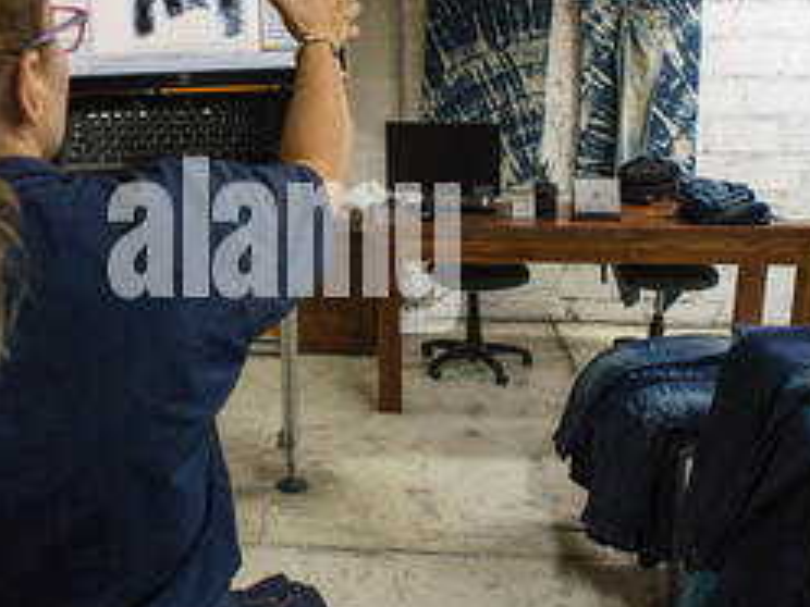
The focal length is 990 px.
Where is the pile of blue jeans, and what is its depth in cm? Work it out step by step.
Position in the image: (638, 435)
Edge pixels: (612, 546), (661, 337)
Size in the image = √((661 − 612)² + (546 − 337)²) = 215 px
Real size ≈ 44.3 cm
Distance = focal length × real size ÷ size in the image = 990 × 44.3 ÷ 215 = 204.0 cm
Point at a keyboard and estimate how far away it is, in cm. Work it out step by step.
Position in the image: (171, 128)
Edge pixels: (66, 138), (282, 122)
Size in the image = √((282 − 66)² + (138 − 122)²) = 217 px
Real size ≈ 34.4 cm
Distance = focal length × real size ÷ size in the image = 990 × 34.4 ÷ 217 = 156.9 cm
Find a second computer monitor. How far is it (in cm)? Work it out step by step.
Position in the image: (442, 158)
Edge pixels: (387, 148), (498, 164)
Size in the image = √((498 − 387)² + (164 − 148)²) = 112 px
Real size ≈ 40.3 cm
Distance = focal length × real size ÷ size in the image = 990 × 40.3 ÷ 112 = 356.2 cm
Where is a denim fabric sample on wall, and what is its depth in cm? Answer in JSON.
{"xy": [491, 60], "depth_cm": 466.2}
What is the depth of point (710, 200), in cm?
307.2
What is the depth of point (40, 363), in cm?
84.2
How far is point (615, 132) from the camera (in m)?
4.61
